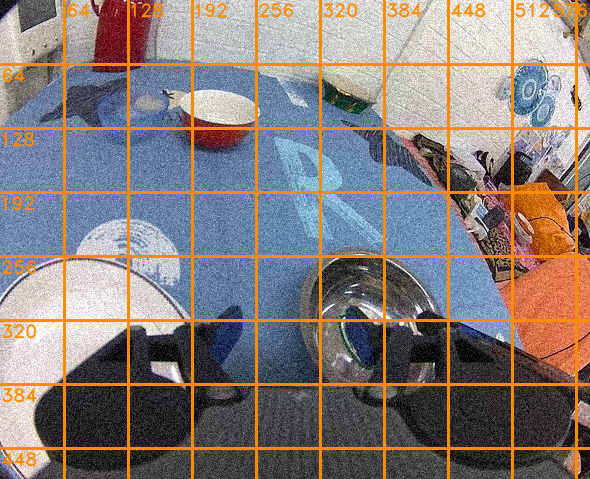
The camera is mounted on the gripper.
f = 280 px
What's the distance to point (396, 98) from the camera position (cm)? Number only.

80.2

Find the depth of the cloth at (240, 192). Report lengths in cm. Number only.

31.1

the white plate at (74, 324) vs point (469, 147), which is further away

point (469, 147)

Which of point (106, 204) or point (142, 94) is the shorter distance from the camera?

point (106, 204)

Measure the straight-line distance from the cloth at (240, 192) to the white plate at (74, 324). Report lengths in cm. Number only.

22.8

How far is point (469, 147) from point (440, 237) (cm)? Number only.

93.2

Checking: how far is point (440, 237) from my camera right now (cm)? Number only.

42.3

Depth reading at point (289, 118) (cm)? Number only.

48.9

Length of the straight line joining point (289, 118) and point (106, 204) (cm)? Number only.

37.3

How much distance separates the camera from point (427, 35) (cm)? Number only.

60.8

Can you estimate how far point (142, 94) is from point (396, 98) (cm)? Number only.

78.9

